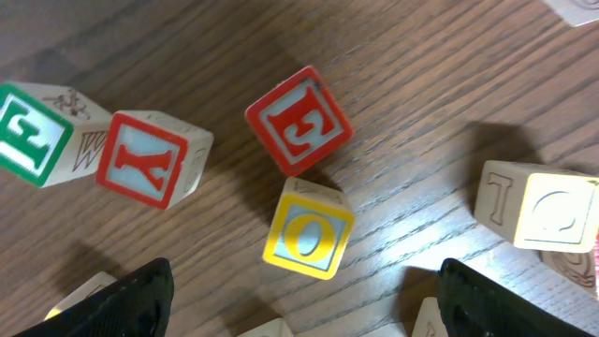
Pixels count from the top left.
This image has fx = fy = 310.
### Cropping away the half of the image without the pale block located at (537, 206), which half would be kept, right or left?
right

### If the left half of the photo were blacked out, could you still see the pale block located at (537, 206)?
yes

